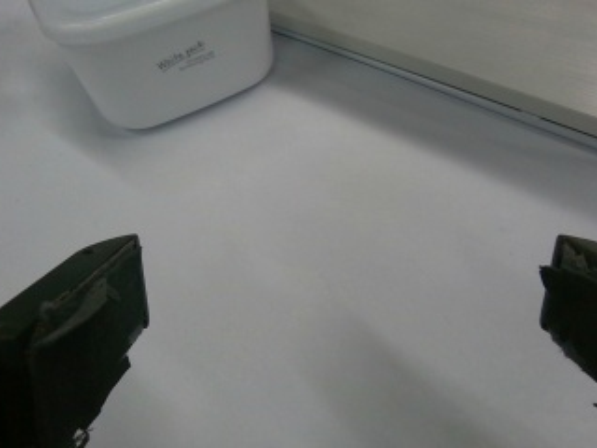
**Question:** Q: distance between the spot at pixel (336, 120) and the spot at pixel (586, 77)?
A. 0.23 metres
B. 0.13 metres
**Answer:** B

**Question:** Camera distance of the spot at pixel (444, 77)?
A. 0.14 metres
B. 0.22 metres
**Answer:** B

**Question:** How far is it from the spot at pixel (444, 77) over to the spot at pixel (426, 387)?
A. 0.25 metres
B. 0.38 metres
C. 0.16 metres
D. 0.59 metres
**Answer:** C

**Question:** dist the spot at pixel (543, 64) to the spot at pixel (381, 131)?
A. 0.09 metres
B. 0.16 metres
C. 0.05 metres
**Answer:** A

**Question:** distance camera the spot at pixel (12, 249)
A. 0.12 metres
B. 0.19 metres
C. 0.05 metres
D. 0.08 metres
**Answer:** B

